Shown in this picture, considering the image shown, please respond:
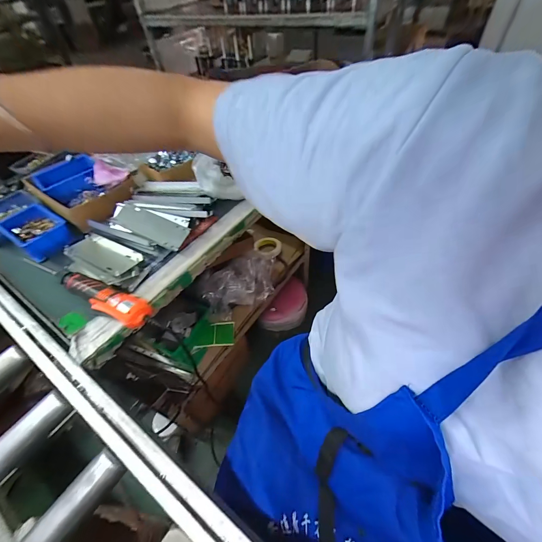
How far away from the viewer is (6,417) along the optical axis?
3.241 feet

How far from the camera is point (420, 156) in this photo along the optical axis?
0.138 metres

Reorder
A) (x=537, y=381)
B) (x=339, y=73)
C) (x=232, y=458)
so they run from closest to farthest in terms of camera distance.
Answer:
(x=537, y=381) < (x=339, y=73) < (x=232, y=458)

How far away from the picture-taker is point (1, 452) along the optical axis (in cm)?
40.3

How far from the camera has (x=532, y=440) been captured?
13.8 cm

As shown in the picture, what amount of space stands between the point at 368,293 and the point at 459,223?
64mm

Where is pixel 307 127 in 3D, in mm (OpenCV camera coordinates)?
(24, -94, 180)

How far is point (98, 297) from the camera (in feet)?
1.612

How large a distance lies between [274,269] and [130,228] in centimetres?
53.9

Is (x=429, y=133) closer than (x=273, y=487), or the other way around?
(x=429, y=133)

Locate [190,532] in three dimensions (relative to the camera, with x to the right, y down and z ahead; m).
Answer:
(-0.096, 0.311, 0.328)

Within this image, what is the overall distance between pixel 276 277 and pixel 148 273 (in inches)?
21.36

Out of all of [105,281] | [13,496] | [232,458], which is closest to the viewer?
[232,458]

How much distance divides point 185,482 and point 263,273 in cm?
70.8

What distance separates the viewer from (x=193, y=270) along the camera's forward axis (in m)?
0.594

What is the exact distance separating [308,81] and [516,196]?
0.480 feet

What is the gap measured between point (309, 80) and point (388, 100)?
0.071 m

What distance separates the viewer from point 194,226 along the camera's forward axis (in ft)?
2.167

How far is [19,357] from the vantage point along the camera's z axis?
1.684 ft

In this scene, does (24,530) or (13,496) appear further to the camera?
(13,496)

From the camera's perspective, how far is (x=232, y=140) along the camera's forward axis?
23.3cm

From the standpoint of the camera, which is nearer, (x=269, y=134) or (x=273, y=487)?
(x=269, y=134)

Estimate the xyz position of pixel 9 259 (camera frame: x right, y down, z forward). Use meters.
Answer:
(-0.581, -0.027, 0.612)
